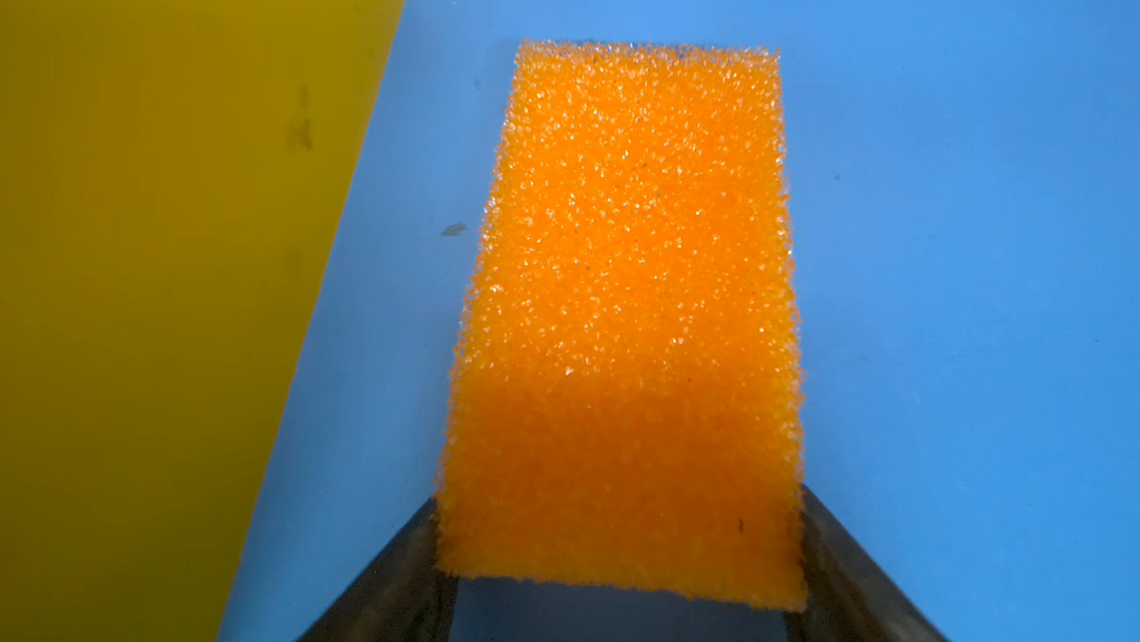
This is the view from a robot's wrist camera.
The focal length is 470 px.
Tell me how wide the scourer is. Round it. It measures about 3 in.
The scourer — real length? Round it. Roughly 4 in at its longest.
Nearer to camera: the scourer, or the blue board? The scourer sits closer.
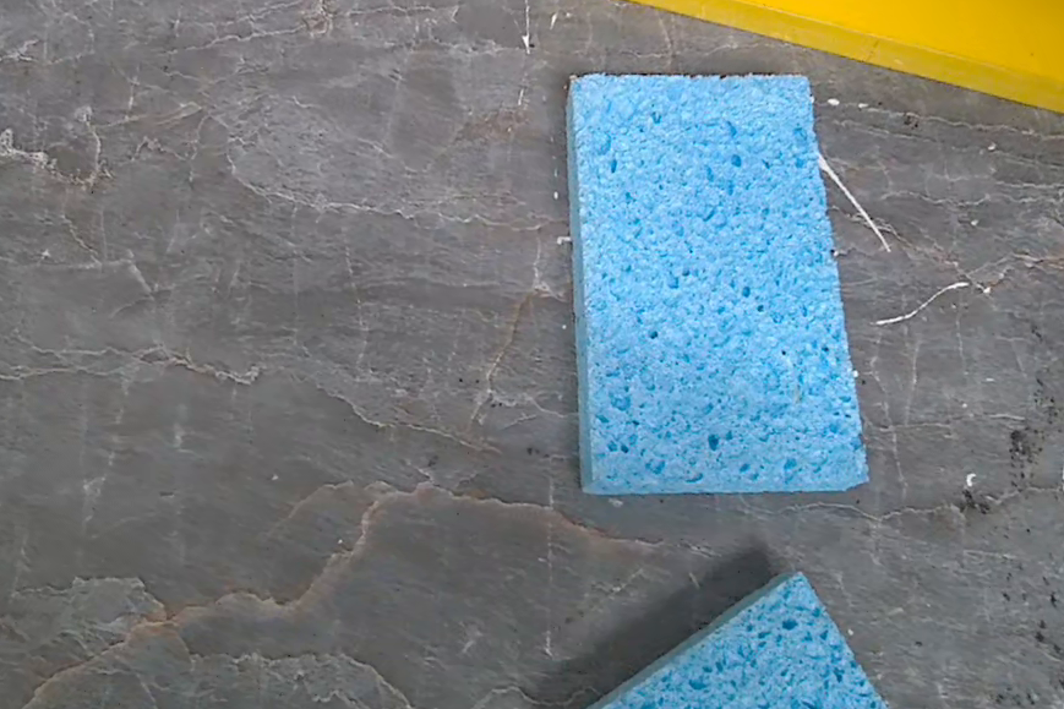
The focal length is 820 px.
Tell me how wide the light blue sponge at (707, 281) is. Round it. It measures about 3 in.
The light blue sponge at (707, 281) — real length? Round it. Roughly 5 in at its longest.
